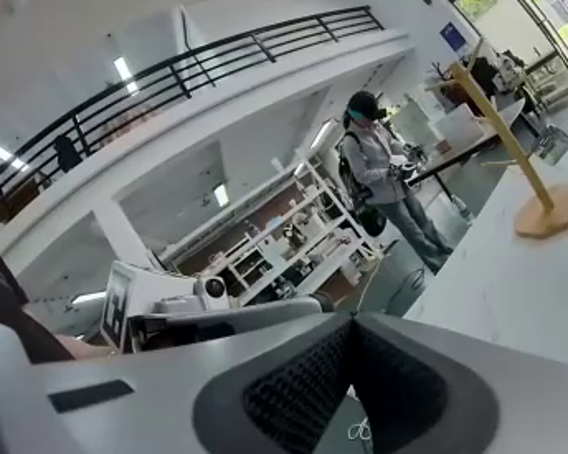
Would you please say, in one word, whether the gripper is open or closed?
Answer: Closed
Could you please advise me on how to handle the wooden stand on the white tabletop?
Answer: Please grip it gently by its upright post and keep it level so that it doesn't tip over.
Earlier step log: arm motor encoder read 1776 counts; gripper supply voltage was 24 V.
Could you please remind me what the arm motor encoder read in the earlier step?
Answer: It read 1776 counts.
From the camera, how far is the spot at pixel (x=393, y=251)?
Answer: 2.96 m.
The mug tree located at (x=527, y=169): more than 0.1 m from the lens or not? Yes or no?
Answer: Yes.
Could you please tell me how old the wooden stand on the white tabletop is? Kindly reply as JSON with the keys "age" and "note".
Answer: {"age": null, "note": "The age of the wooden stand can't be told from a photo."}
